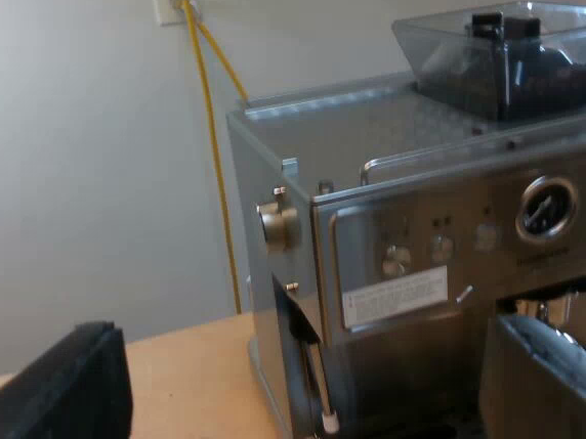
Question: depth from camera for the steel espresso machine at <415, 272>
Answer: About 36.8 centimeters.

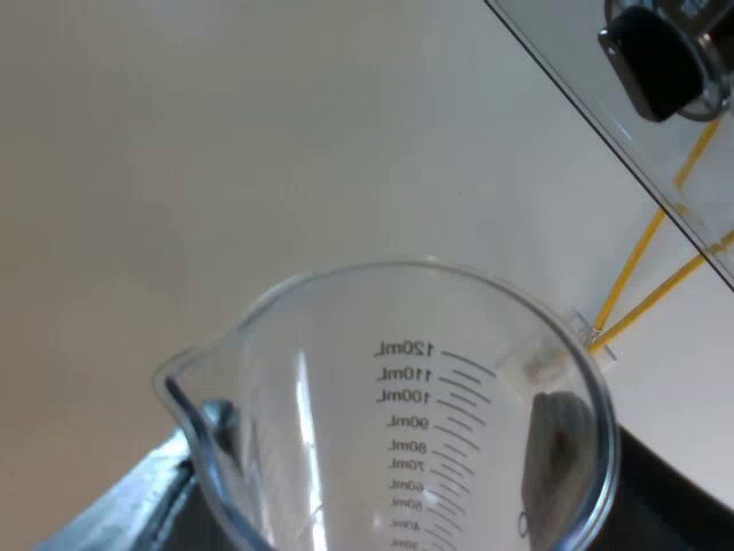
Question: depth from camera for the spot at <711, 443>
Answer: About 82.5 centimeters.

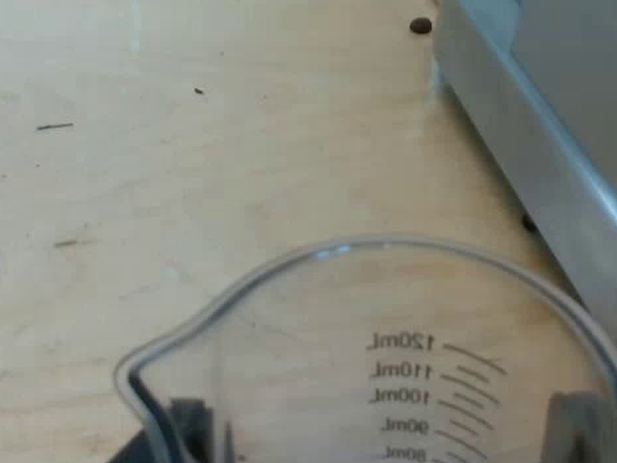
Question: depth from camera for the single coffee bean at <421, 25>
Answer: About 36.5 centimeters.

